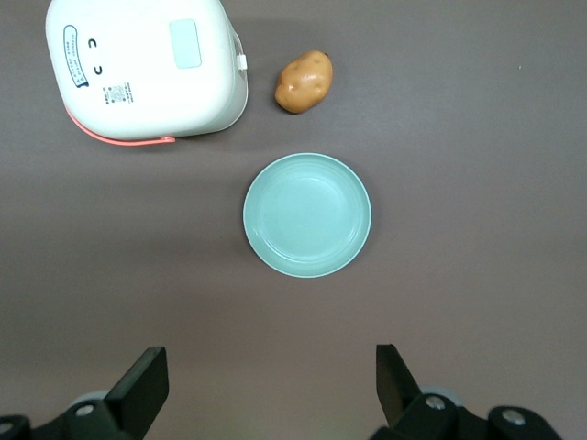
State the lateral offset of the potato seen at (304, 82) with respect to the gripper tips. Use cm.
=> 1.8 right
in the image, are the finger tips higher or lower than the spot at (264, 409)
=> higher
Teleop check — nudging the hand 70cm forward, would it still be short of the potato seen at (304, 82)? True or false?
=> false
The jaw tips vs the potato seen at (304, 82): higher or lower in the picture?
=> lower
